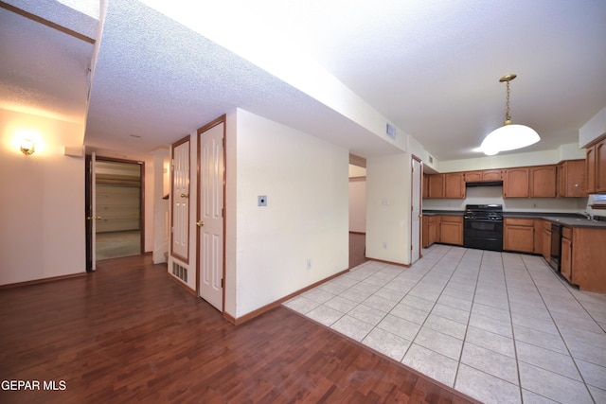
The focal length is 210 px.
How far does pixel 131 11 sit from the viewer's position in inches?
40.5

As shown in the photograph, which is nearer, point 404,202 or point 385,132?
point 385,132

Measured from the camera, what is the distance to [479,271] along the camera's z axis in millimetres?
3846

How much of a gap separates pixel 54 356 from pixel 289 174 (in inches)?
104

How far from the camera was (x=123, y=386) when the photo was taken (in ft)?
4.70

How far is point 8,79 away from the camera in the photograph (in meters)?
2.20

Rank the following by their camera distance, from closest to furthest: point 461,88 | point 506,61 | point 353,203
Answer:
1. point 506,61
2. point 461,88
3. point 353,203

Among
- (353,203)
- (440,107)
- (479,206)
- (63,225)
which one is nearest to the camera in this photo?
(440,107)

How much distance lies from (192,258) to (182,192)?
1.08 meters

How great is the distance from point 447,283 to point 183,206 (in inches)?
169

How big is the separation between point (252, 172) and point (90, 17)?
4.87ft

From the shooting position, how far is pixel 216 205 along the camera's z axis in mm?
2479

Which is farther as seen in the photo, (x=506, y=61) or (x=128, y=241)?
(x=128, y=241)

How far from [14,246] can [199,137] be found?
125 inches

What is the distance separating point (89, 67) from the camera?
1.98 meters

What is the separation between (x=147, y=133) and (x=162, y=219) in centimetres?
208

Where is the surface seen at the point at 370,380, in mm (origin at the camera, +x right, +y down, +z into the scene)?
(485, 1282, 1504)

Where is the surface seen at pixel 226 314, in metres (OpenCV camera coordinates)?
(-0.82, 1.22, 2.27)

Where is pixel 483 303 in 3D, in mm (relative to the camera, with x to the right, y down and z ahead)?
(2267, 1273, 2639)

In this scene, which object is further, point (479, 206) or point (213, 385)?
point (479, 206)

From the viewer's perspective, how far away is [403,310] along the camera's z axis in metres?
2.44

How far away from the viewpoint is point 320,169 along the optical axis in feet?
10.5

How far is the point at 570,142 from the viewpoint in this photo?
14.7 ft
